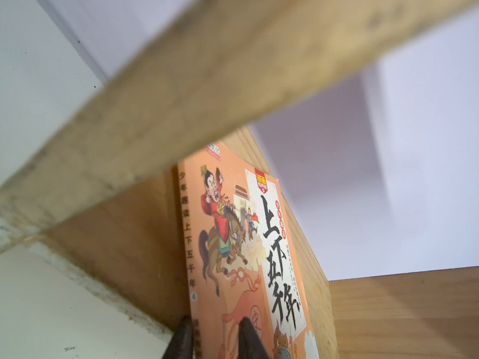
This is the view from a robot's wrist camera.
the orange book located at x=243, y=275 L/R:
Right.
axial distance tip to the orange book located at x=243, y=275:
0.031 m.
